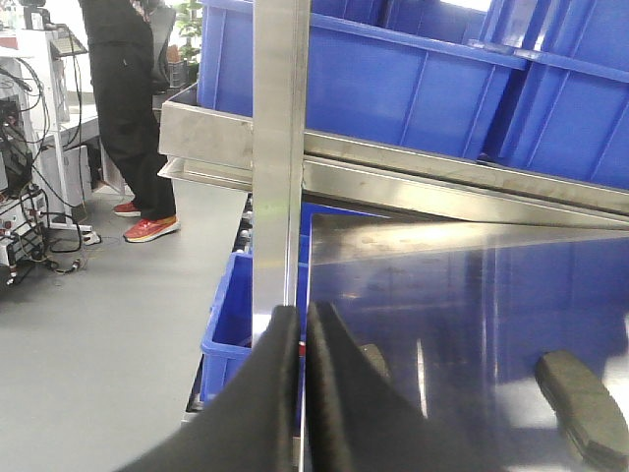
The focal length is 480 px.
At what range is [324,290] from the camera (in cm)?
46.5

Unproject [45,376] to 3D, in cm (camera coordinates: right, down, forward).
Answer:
(-80.7, 50.5, 153.6)

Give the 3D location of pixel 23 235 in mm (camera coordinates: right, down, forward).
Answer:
(-1083, 77, 1893)

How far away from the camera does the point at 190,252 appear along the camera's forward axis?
7.705 ft

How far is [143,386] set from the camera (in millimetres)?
1515

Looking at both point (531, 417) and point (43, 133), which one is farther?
point (43, 133)

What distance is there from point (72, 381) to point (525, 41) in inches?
60.18

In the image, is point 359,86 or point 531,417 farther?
point 359,86

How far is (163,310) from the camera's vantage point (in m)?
1.896

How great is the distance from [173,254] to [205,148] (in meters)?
1.751

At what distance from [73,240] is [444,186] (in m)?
2.101

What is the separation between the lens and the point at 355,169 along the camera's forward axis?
2.083ft

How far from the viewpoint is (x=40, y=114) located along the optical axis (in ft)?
6.391

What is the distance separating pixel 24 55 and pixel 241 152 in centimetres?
157.8

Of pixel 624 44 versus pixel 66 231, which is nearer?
pixel 624 44

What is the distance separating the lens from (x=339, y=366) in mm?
87

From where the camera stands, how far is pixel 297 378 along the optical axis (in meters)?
0.096

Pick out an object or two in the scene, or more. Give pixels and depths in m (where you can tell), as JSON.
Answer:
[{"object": "person", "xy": [123, 98]}, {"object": "steel post", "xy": [281, 147], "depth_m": 0.603}]
